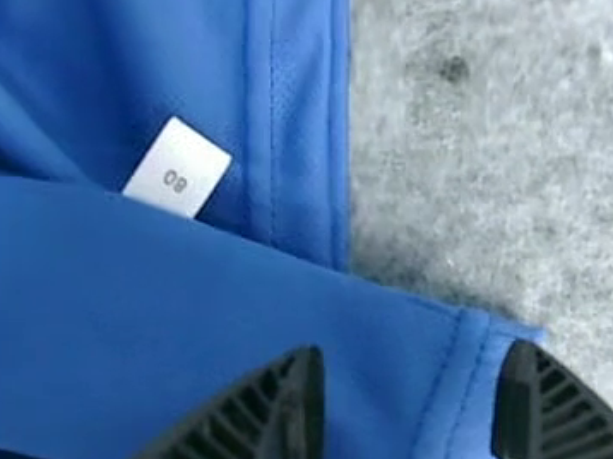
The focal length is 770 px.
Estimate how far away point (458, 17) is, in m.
0.167
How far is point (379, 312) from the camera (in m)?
0.142
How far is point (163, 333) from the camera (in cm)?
14.3
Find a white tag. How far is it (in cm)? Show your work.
Location: (178, 168)
Edge pixels: (145, 153), (210, 195)
Size in pixels = √((210 - 145)² + (195 - 153)²) = 77 px
Real size ≈ 1.6 cm
Depth = focal length · real size / size in pixels = 770 · 1.6 / 77 = 16.0 cm
